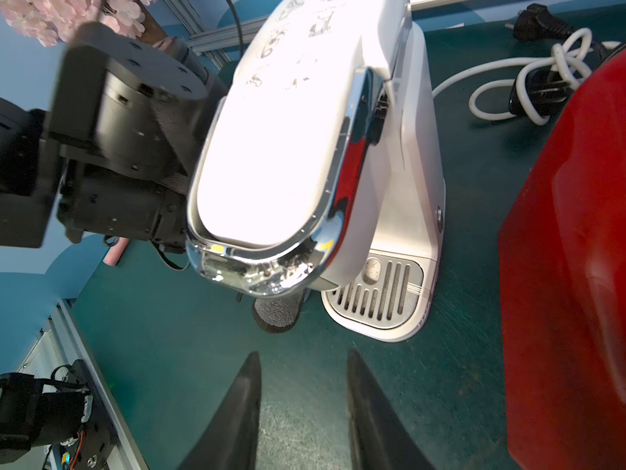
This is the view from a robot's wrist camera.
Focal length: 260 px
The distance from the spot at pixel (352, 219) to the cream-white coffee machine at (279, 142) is 2.1in.
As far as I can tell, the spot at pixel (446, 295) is 11.1in from the camera.
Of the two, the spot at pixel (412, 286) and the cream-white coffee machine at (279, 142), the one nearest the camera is the cream-white coffee machine at (279, 142).
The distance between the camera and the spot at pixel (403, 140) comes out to 6.5in.
